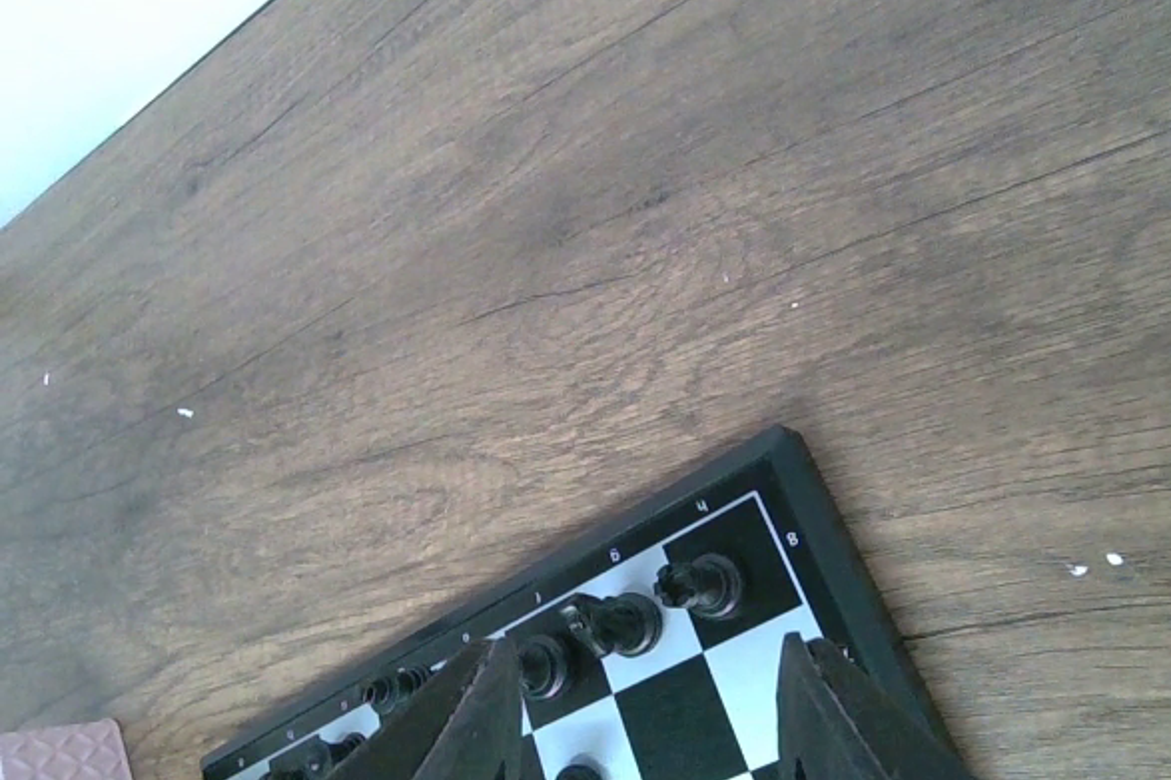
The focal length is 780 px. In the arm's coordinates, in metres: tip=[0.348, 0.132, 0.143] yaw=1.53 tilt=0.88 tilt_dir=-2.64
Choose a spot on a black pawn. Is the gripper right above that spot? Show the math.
Black pawn: pixel (707, 585)
Where the gripper would land: (897, 660)
Offset right in the picture ≈ -0.041 m
Offset up in the picture ≈ 0.018 m
Picture right, in the arm's axes = (cos(yaw), sin(yaw)) = (cos(1.53), sin(1.53)) = (0.041, 0.999)
Picture up, in the arm's axes = (-sin(yaw), cos(yaw)) = (-0.999, 0.041)
Move = offset right · picture right + offset up · picture up = -0.041 · (0.041, 0.999) + 0.018 · (-0.999, 0.041) = (-0.020, -0.040) m
Goal = tip + move = (0.348, 0.132) + (-0.020, -0.040) = (0.328, 0.092) m
Distance to move = √((-0.020)² + (-0.040)²) = 0.045 m
Lined up (within 0.02 m)? 0.045 ≥ 0.02, so no
